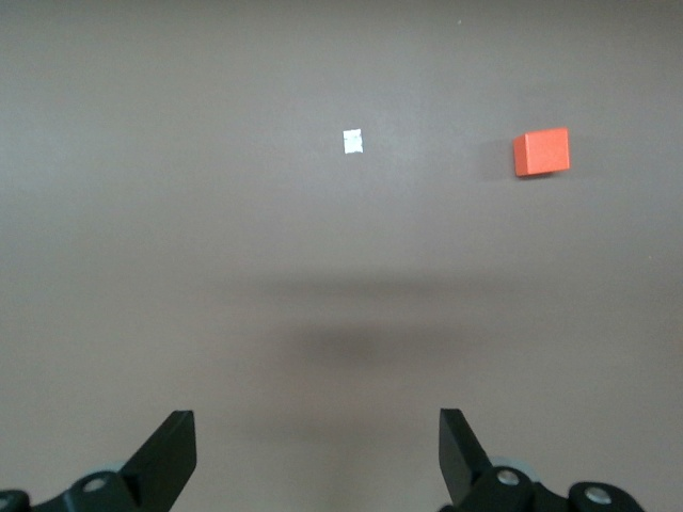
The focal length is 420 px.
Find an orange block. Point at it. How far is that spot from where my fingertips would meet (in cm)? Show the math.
Where the fingertips would meet: pixel (318, 417), depth ≈ 16.4 cm
Orange block: pixel (541, 152), depth ≈ 48.9 cm
Forward = object depth − fingertip depth = 48.9 − 16.4 = 32.5 cm
Right of the fingertips ≈ 24.4 cm
Down from the fingertips ≈ -19.2 cm
Distance = √(forward² + right² + down²) = √(32.5² + 24.4² + (-19.2)²) = 44.9 cm
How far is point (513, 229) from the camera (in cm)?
54.5
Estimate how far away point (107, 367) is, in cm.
62.8
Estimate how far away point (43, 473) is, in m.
0.667
